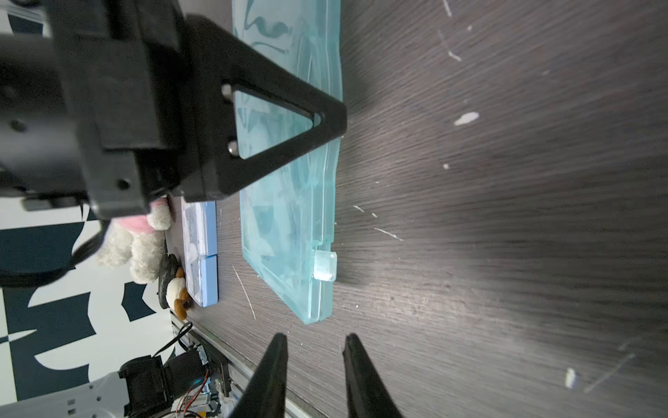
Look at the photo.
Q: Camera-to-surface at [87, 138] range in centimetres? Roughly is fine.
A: 6 cm
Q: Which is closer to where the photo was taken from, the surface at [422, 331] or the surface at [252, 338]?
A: the surface at [422, 331]
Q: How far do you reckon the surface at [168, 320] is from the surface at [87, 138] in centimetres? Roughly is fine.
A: 78 cm
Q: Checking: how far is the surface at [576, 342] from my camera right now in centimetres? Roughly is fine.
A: 10 cm
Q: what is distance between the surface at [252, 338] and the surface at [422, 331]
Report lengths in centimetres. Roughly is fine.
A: 26 cm
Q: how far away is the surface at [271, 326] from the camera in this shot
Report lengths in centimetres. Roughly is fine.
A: 28 cm
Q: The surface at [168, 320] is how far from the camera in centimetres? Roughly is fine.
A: 67 cm
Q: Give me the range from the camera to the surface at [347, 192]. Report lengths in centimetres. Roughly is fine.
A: 18 cm
